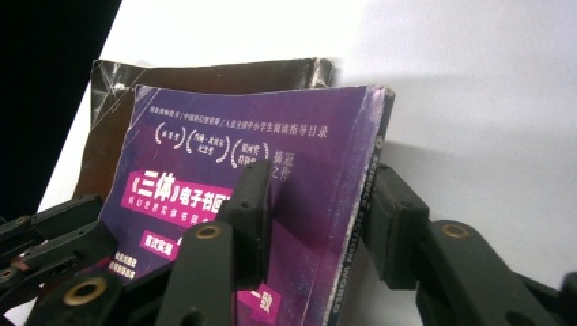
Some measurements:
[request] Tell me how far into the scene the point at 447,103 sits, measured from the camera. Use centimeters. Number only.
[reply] 10.9
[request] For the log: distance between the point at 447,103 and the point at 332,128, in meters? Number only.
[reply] 0.051
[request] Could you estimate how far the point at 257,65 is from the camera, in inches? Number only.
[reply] 6.4
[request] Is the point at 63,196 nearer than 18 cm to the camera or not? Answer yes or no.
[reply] no
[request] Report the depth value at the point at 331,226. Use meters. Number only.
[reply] 0.084
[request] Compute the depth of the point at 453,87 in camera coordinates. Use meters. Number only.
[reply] 0.109
